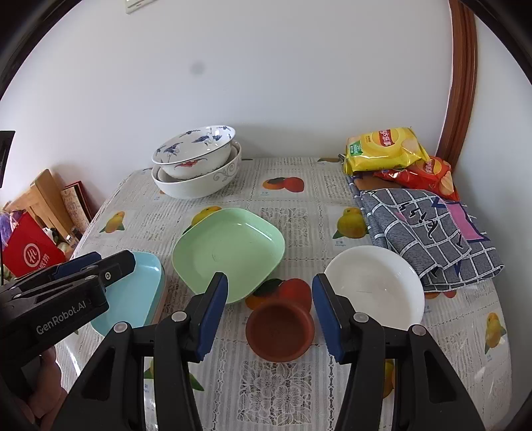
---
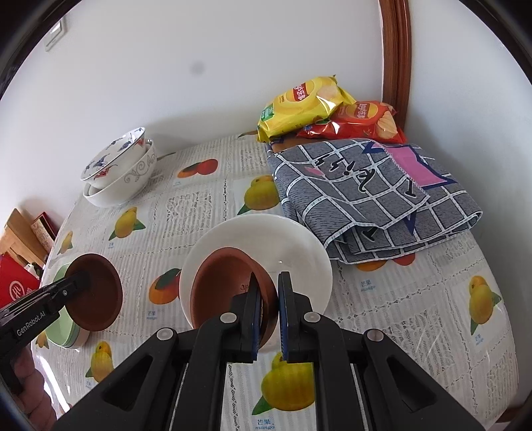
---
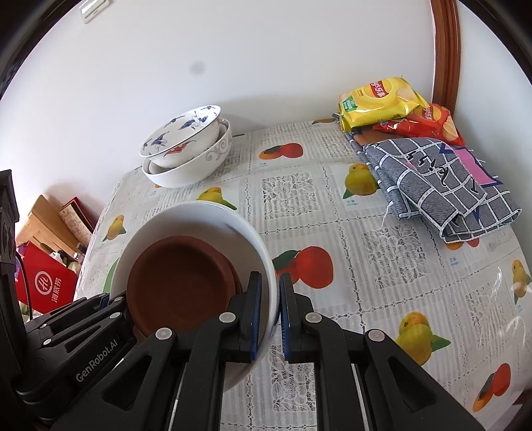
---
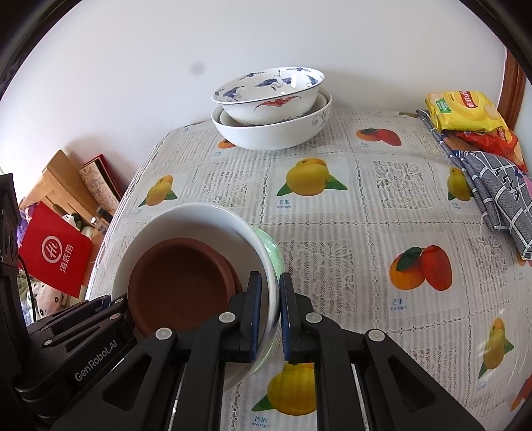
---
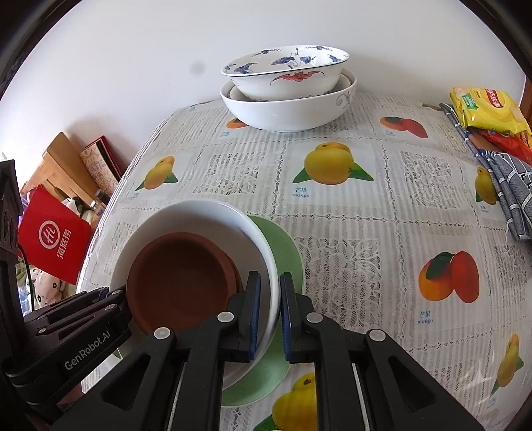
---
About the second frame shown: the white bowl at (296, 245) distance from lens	18 cm.
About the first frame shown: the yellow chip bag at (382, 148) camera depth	35 cm.
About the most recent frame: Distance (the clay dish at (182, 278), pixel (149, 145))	35 cm.
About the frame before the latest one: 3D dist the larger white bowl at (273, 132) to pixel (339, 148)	11 cm.
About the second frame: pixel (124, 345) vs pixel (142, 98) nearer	Pixel (124, 345).
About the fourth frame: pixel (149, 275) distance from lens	11 cm.
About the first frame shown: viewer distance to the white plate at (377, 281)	23 cm.
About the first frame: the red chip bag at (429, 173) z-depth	32 cm.
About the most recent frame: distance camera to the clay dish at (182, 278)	12 cm.
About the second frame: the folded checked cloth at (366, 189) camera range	24 cm.
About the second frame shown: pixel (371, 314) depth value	17 cm.
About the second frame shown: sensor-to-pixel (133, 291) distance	22 cm.
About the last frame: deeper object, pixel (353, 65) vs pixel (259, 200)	Pixel (353, 65).
